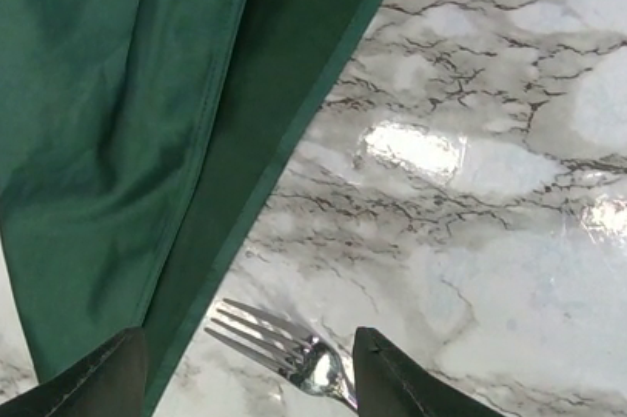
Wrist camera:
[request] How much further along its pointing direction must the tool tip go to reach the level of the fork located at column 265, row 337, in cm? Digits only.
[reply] 8.6
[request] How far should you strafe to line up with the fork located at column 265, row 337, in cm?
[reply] 0.3 to the right
